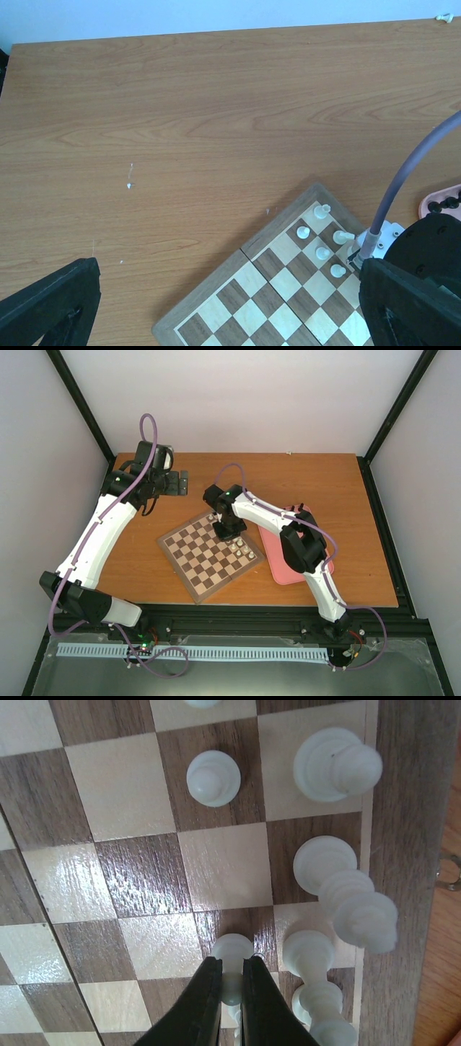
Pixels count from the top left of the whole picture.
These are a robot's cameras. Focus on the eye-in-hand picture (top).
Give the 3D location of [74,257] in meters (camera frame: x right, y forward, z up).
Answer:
(-0.208, 0.379, -0.113)

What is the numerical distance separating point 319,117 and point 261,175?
0.457 feet

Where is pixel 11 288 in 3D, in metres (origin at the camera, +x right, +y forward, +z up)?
(-0.283, 0.365, -0.149)

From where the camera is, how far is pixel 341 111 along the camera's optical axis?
458 millimetres

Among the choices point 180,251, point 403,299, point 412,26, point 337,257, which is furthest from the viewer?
point 412,26

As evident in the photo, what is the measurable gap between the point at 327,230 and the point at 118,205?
291 millimetres

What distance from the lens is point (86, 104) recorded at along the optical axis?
0.460 metres

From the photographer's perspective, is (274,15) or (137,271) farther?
(274,15)

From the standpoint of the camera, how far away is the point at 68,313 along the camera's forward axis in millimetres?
79

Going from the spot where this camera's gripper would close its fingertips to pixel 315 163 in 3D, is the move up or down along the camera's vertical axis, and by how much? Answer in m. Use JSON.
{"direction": "up", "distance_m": 0.051}

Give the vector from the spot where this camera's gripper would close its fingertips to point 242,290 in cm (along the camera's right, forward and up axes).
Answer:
(1.8, 24.9, -10.7)

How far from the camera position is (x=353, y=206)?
0.406m

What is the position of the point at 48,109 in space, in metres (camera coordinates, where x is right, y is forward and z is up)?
(-0.294, 0.457, 0.107)

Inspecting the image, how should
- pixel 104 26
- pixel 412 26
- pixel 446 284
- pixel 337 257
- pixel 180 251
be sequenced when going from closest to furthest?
pixel 446 284
pixel 337 257
pixel 180 251
pixel 104 26
pixel 412 26

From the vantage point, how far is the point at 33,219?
39.6 cm

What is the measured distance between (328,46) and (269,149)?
0.234 m

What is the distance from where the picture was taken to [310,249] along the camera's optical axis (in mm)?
362

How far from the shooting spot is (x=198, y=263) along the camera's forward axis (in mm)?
378

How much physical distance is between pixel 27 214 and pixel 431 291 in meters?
0.472

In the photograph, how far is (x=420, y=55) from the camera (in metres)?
0.498

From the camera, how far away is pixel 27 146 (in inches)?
17.10

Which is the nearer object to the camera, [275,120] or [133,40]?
[275,120]

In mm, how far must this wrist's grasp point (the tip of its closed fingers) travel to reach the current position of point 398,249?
142

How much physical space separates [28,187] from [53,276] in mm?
416

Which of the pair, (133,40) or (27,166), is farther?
(133,40)

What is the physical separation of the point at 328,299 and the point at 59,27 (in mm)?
598

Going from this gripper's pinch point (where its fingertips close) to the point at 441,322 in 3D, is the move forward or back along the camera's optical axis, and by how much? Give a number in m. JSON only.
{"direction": "back", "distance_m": 0.036}
